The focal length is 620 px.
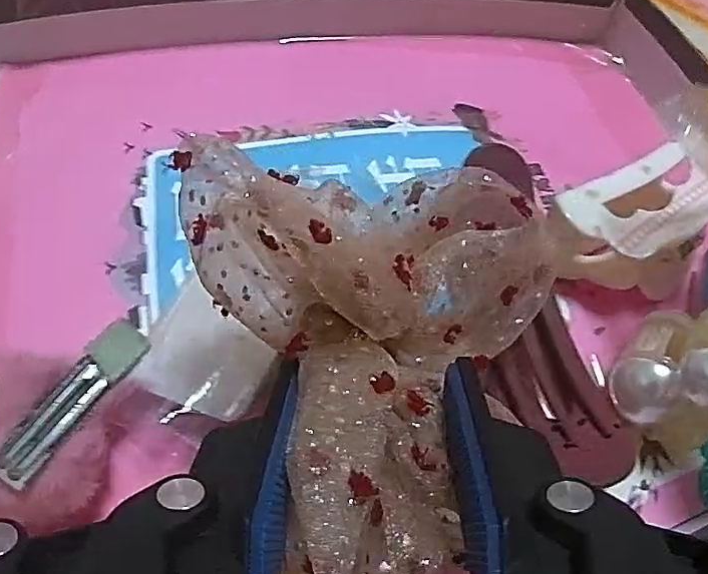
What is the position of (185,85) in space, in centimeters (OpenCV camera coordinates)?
(-6.4, -7.5, 21.8)

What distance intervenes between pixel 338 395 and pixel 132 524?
44 millimetres

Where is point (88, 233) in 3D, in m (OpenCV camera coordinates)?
(-0.082, -0.015, 0.178)

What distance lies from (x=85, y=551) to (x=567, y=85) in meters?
0.252

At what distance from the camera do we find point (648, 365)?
15.3 centimetres

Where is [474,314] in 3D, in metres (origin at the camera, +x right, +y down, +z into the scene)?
(0.024, 0.006, 0.122)

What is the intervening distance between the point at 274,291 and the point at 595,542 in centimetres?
6.4

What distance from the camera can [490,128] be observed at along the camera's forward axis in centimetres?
22.5

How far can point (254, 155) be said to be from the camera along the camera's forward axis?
0.201 meters

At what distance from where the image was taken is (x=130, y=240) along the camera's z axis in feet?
0.584

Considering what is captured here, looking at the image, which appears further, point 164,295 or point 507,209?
point 164,295

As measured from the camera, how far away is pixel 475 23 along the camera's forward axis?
0.254m

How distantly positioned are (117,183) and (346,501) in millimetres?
139

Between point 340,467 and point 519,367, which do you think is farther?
point 519,367

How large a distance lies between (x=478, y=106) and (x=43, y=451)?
195 millimetres

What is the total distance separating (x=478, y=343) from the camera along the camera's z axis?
4.89 inches

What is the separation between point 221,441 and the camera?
9.5 centimetres

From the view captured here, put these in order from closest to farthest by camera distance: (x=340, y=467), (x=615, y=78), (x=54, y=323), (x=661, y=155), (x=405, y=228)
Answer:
(x=340, y=467) < (x=405, y=228) < (x=54, y=323) < (x=661, y=155) < (x=615, y=78)

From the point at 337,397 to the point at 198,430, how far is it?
59mm

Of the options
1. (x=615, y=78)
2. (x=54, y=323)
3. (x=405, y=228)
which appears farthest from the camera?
(x=615, y=78)

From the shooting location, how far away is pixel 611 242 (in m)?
0.166

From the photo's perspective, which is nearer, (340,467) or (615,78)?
(340,467)

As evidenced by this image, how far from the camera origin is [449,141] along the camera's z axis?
21.5cm
